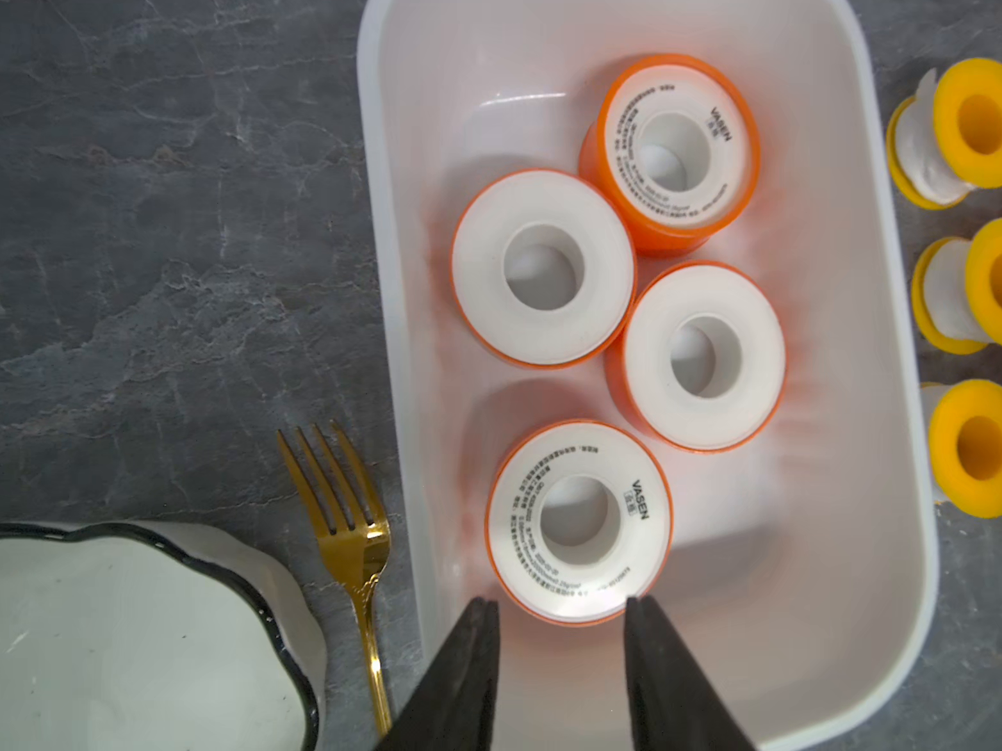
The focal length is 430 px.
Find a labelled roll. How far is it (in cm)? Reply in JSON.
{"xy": [673, 138], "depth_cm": 18.1}
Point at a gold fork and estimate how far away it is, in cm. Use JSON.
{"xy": [352, 544], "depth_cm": 17.0}
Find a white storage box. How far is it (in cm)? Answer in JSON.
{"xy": [796, 586], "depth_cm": 17.9}
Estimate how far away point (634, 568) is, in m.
0.161
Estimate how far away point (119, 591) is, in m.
0.150
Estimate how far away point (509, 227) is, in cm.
15.9
